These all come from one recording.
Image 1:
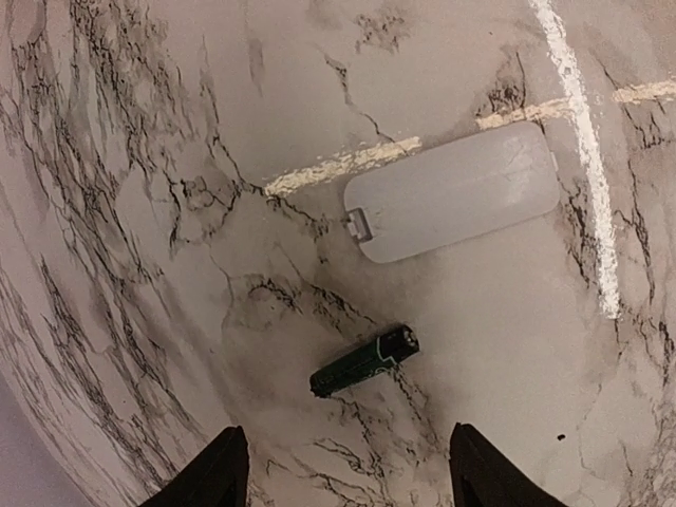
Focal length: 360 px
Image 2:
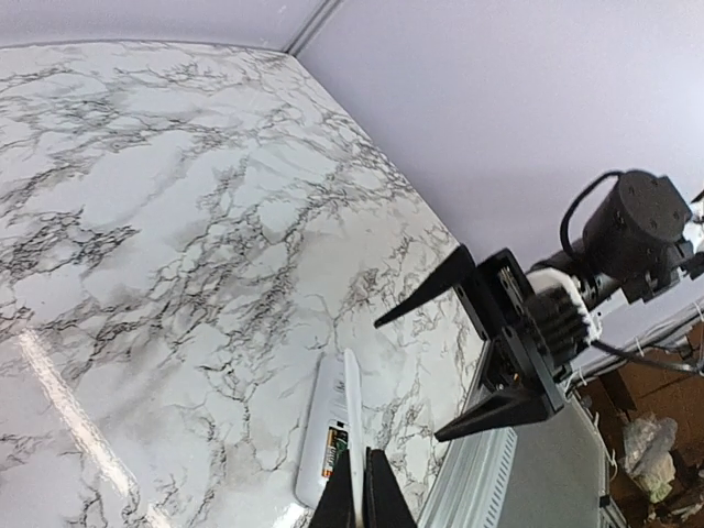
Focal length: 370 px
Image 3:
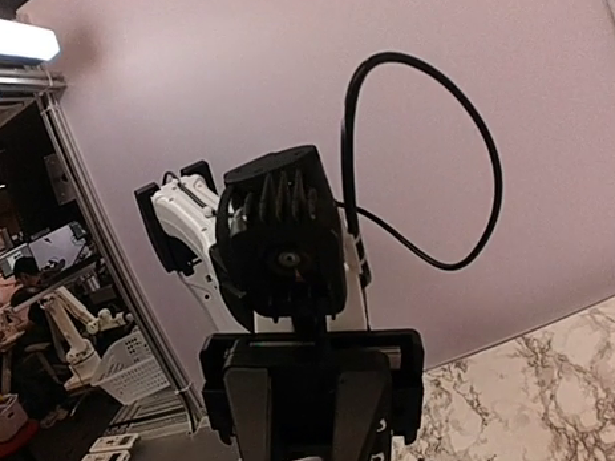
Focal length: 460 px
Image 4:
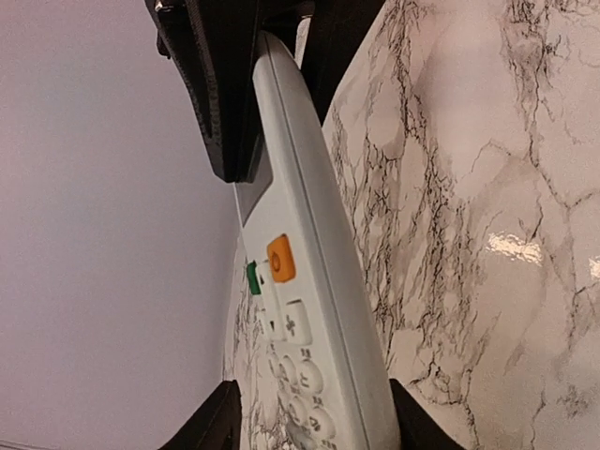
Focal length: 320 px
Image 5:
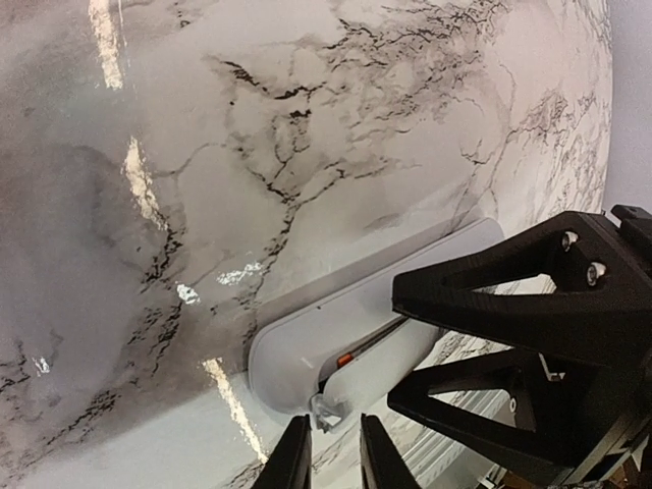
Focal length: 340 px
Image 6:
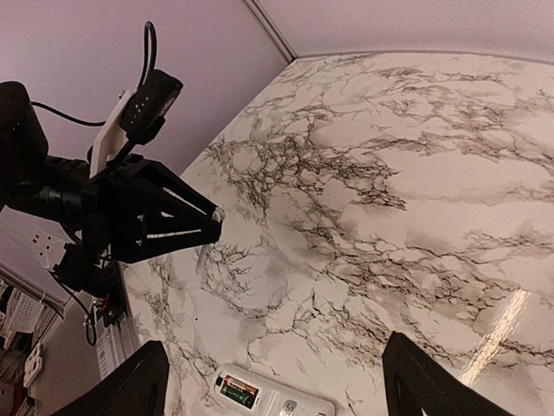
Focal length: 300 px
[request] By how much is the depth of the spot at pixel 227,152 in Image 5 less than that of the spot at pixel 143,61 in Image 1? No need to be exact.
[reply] 3 cm
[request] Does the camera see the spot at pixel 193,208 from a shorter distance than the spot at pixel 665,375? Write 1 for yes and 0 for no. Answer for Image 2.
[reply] 1
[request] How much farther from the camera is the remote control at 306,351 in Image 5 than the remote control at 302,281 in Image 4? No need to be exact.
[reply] 4 cm
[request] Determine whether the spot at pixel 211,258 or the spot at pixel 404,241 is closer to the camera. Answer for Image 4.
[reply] The spot at pixel 404,241
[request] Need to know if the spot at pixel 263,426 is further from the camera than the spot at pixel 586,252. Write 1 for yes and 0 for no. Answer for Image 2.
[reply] 1
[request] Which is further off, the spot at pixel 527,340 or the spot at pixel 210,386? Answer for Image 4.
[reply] The spot at pixel 210,386
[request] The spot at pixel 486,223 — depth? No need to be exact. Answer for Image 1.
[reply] 10 cm
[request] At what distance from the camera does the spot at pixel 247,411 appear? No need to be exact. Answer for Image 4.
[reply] 8 cm
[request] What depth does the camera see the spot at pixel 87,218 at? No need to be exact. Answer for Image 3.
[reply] 79 cm
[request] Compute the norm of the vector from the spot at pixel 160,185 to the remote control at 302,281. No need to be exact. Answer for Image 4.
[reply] 56 cm
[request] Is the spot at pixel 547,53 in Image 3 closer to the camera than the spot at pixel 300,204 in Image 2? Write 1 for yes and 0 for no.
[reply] 0
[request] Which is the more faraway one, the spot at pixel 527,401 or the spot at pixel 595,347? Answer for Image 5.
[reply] The spot at pixel 527,401
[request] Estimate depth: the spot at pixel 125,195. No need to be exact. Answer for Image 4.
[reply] 52 cm
